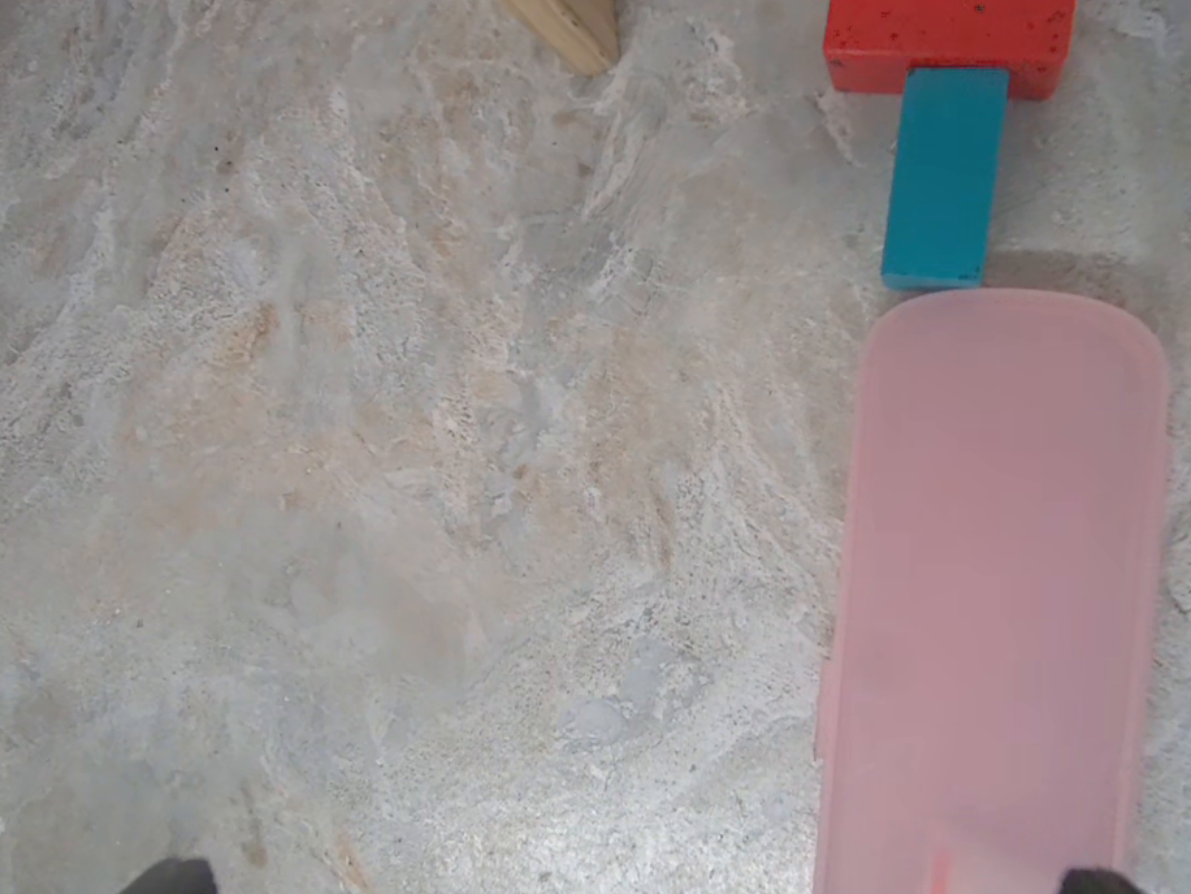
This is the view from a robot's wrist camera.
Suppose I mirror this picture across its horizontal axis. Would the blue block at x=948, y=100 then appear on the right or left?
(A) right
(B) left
A
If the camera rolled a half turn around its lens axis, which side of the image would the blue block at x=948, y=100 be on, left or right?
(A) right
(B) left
B
